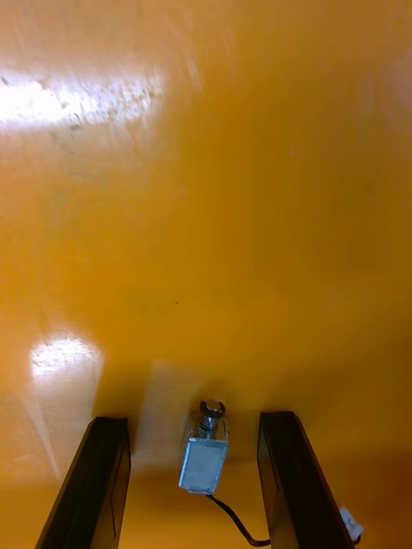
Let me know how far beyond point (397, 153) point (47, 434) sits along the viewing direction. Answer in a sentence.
The difference in camera distance, point (47, 434) minus point (397, 153), is 0.030m.
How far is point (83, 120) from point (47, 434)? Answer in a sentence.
Point (47, 434) lies at a distance from point (83, 120) of about 0.085m.
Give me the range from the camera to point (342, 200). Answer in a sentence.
Relative to the camera, point (342, 200) sits at a depth of 0.069m.
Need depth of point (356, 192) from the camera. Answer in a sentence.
The estimated depth of point (356, 192) from the camera is 0.069m.
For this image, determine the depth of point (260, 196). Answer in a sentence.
From the lens, point (260, 196) is about 0.068m away.
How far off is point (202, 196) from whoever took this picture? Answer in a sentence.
Along the camera's viewing axis, point (202, 196) is 0.068m out.
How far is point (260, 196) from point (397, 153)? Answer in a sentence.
The real-world distance between point (260, 196) and point (397, 153) is approximately 0.028m.
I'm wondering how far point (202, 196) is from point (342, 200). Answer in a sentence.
The vector from point (342, 200) to point (202, 196) has a length of 0.029m.
